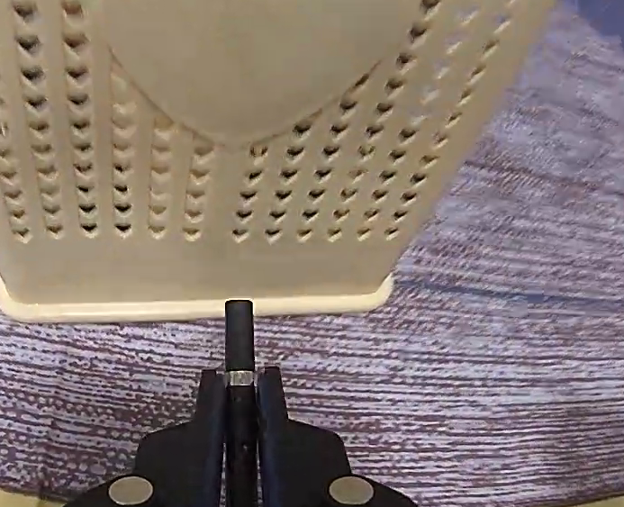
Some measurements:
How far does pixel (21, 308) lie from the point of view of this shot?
14.9cm
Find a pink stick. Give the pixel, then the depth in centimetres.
I don't see any pink stick in this image.
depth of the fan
I can't spot any fan.
